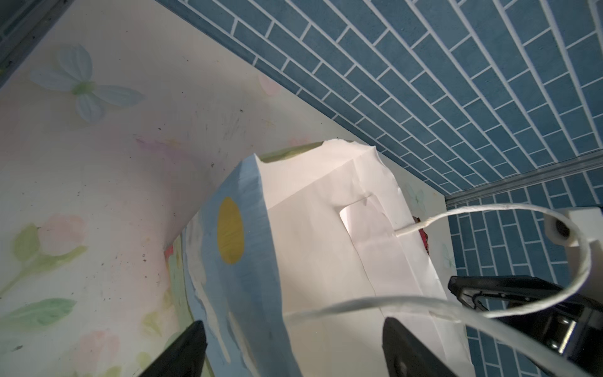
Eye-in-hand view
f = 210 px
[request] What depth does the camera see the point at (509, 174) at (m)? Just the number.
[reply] 0.721
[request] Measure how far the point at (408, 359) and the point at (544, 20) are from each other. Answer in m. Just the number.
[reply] 0.576
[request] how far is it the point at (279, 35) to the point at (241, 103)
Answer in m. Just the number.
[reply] 0.148
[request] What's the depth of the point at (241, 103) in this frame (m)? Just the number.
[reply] 0.434
